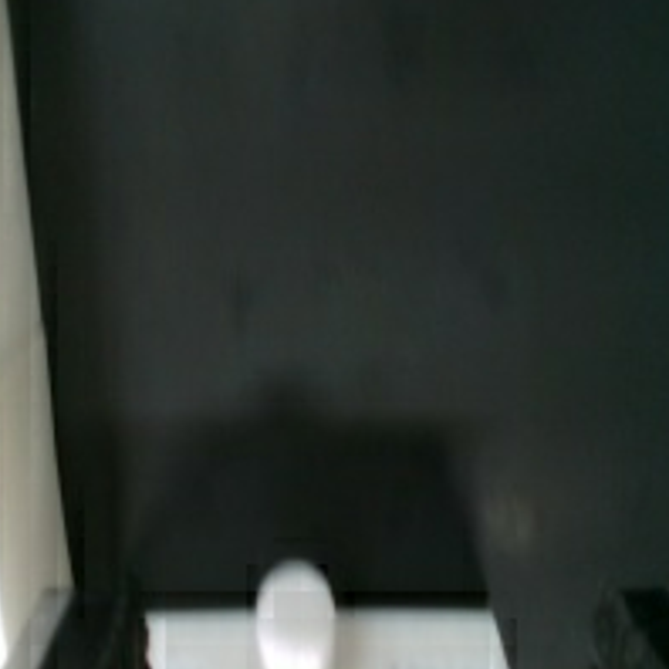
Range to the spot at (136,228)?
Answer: 13.6 cm
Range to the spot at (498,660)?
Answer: 14.7 cm
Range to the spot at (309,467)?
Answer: 14.9 cm
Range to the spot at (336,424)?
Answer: 14.6 cm
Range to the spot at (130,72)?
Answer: 12.9 cm
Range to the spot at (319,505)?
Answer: 15.1 cm
